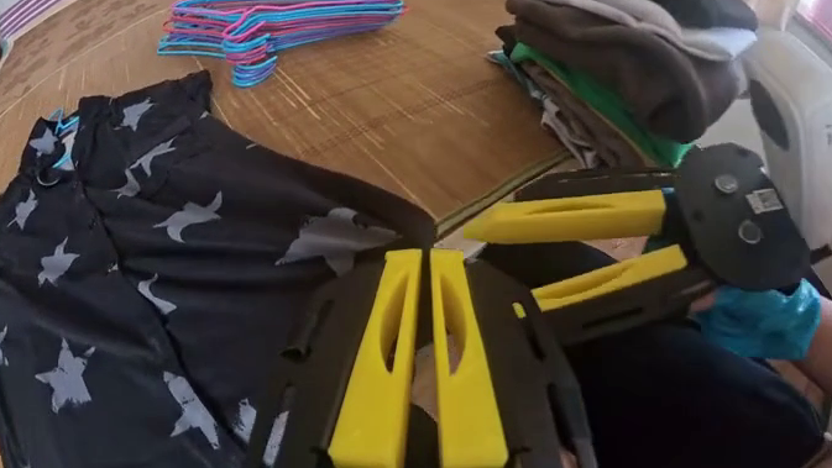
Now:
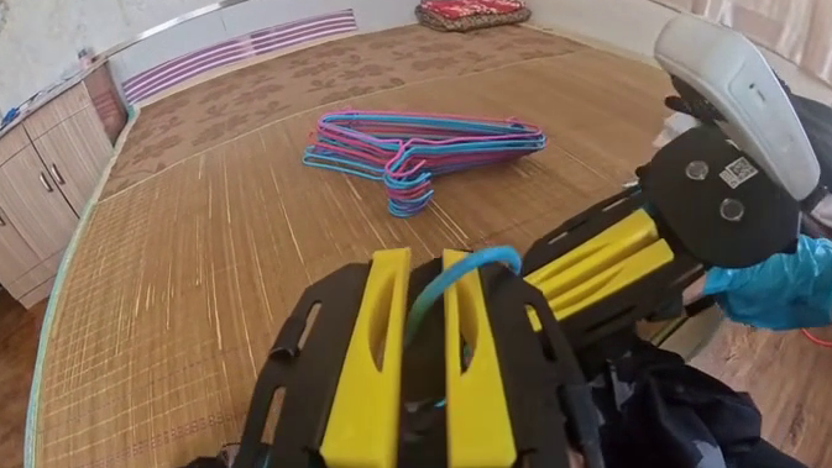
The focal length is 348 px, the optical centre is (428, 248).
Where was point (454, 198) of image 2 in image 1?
[302, 65]
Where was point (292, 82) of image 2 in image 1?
out of view
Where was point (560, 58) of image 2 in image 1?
out of view
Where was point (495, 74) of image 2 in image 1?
out of view
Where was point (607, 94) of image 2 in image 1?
out of view
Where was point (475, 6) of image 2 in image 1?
out of view
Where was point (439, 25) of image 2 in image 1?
out of view
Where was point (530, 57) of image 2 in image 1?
out of view
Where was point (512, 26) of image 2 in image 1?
out of view
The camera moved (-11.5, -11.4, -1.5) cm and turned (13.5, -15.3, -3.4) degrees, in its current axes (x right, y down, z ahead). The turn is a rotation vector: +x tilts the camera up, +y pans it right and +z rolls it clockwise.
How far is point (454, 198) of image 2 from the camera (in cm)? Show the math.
In image 1: (302, 65)
Lens distortion: too large to triangulate
Depth ≈ 79.5 cm
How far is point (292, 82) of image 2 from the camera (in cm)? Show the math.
In image 1: out of view, so can't triangulate
Depth ≈ 154.3 cm
